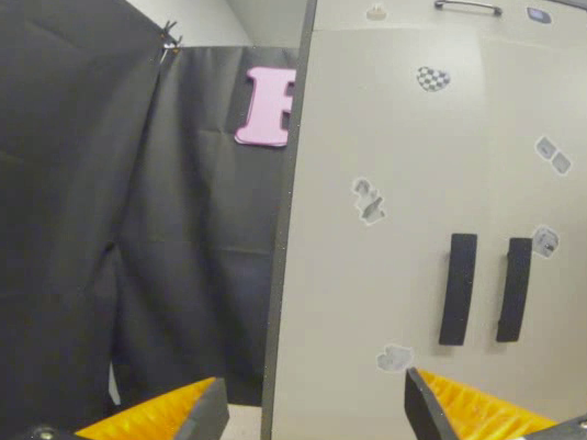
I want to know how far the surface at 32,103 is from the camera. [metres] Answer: ~0.682 metres.
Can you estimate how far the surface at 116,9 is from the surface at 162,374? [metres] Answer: ~1.391 metres.
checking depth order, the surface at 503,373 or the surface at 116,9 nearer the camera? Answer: The surface at 503,373.
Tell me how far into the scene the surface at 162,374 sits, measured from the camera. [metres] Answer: ~0.931 metres.
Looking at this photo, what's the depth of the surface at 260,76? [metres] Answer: ~1.101 metres.
